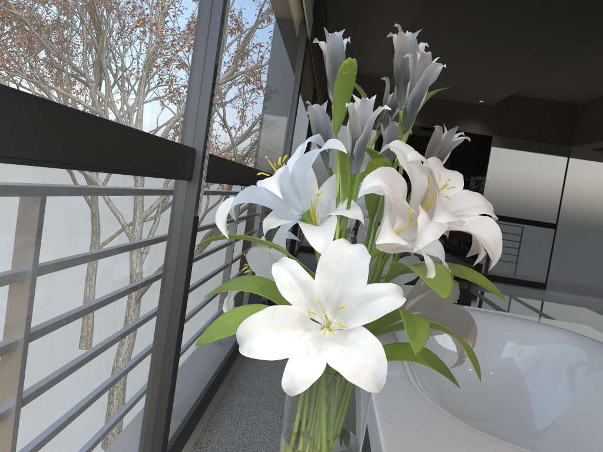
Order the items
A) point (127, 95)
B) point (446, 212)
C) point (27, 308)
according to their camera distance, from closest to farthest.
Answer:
1. point (446, 212)
2. point (27, 308)
3. point (127, 95)

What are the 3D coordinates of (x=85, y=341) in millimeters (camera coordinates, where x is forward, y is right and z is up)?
(13245, -5474, -3067)

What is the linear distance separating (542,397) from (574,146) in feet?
7.37

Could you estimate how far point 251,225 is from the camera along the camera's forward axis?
178 inches

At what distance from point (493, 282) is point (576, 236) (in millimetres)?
719

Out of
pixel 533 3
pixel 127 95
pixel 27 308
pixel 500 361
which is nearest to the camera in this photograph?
pixel 500 361

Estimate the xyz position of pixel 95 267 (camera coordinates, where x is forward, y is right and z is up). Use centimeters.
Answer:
(1358, -537, -122)

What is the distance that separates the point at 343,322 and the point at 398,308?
80 millimetres

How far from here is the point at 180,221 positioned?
296cm

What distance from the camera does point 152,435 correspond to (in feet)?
8.08

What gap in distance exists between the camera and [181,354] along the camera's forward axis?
2.83m

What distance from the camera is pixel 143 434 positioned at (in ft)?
8.31

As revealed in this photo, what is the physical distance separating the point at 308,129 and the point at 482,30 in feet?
5.02

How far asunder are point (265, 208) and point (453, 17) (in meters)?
2.34

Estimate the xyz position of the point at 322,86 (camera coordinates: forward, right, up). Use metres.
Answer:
(4.09, 0.16, 1.05)

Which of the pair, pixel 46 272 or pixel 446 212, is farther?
pixel 46 272

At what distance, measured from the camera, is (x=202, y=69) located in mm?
3123

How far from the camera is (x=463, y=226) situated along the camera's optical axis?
0.75 metres

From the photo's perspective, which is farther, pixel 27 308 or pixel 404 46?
pixel 27 308

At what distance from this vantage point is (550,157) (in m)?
4.01

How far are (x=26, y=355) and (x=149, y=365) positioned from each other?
188cm

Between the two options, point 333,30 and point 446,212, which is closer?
point 446,212

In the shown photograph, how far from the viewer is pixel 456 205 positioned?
782 millimetres
